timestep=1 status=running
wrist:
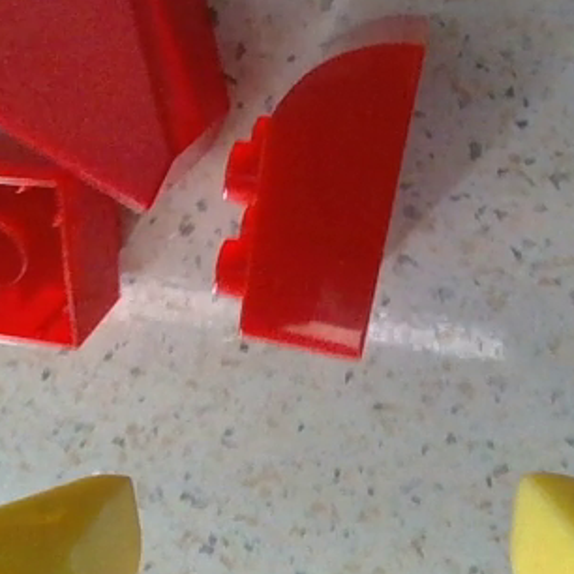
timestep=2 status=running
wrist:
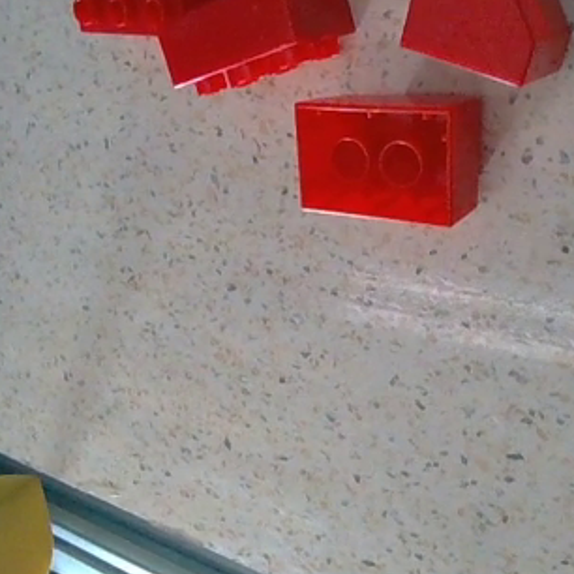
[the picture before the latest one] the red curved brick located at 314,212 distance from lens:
10.3 cm.
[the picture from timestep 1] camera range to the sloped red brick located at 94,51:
9.8 cm.
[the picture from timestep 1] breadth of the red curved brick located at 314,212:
2.5 cm.
